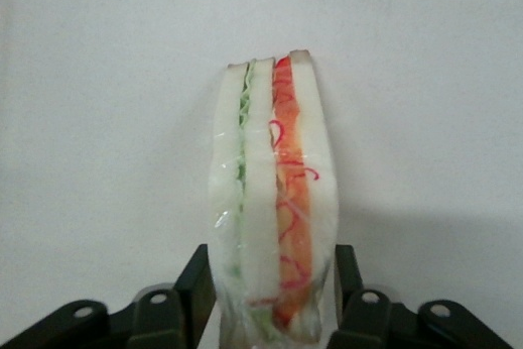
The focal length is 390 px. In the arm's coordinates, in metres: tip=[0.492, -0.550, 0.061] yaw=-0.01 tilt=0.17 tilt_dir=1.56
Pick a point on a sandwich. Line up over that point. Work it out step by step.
Sandwich: pixel (273, 202)
Spot straight below the gripper: (278, 262)
Error right in the image ≈ 0.000 m
Error up in the image ≈ 0.028 m
Image right, in the arm's axes = (cos(yaw), sin(yaw)) = (cos(-0.01), sin(-0.01)) = (1.000, -0.010)
Image up, in the arm's axes = (-sin(yaw), cos(yaw)) = (0.010, 1.000)
Move = error right * image right + error up * image up = 0.000 * (1.000, -0.010) + 0.028 * (0.010, 1.000) = (0.000, 0.028) m
New position = tip + move = (0.492, -0.550) + (0.000, 0.028) = (0.492, -0.522) m
Distance to move = sqrt(0.000^2 + 0.028^2) = 0.028 m
Lined up to begin with (within 0.02 m)? 0.028 >= 0.02, so no
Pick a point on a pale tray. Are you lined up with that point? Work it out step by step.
Pale tray: pixel (485, 92)
Spot straight below the gripper: (278, 262)
Error right in the image ≈ 0.114 m
Error up in the image ≈ 0.077 m
Image right, in the arm's axes = (cos(yaw), sin(yaw)) = (cos(-0.01), sin(-0.01)) = (1.000, -0.010)
Image up, in the arm's axes = (-sin(yaw), cos(yaw)) = (0.010, 1.000)
Move = error right * image right + error up * image up = 0.114 * (1.000, -0.010) + 0.077 * (0.010, 1.000) = (0.115, 0.076) m
New position = tip + move = (0.492, -0.550) + (0.115, 0.076) = (0.607, -0.474) m
Distance to move = sqrt(0.115^2 + 0.076^2) = 0.138 m
Lined up (within 0.02 m)? 0.138 >= 0.02, so no
